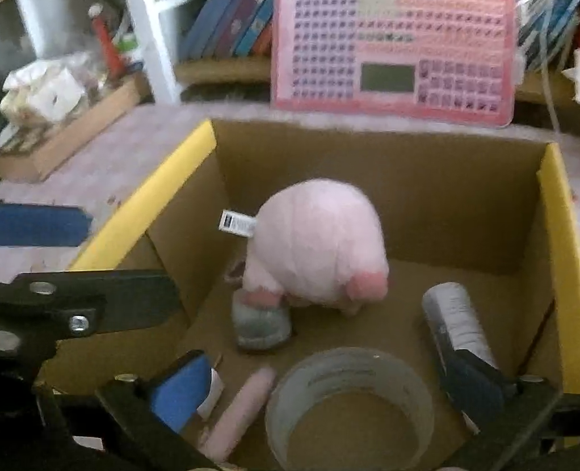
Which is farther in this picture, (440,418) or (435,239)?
(435,239)

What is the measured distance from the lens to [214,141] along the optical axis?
0.31m

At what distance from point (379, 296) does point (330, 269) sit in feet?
0.10

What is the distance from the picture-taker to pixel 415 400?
0.21 m

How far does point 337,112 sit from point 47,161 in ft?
1.39

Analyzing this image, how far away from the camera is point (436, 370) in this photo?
0.24 meters

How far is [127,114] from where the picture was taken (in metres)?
0.67

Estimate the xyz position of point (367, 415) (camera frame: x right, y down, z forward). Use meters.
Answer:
(0.045, 0.106, 0.232)

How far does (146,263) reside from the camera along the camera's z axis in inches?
9.91

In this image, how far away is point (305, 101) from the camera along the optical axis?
54.7 centimetres

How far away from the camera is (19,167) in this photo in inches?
21.62

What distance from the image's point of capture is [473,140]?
23.5cm

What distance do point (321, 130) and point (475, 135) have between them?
3.87 inches

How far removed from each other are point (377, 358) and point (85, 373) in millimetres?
158

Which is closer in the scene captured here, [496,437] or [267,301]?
[496,437]

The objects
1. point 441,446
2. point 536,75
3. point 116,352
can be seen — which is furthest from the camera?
point 536,75

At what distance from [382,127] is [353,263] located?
1.059 feet

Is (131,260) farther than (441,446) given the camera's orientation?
Yes

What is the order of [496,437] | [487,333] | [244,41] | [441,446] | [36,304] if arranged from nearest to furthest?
[496,437]
[36,304]
[441,446]
[487,333]
[244,41]

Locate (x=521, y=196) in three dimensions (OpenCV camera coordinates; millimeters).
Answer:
(147, -27, 243)

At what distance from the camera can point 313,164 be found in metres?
0.29

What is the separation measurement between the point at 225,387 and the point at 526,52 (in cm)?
51.8

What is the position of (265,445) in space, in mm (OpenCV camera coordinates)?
(-16, 121, 225)
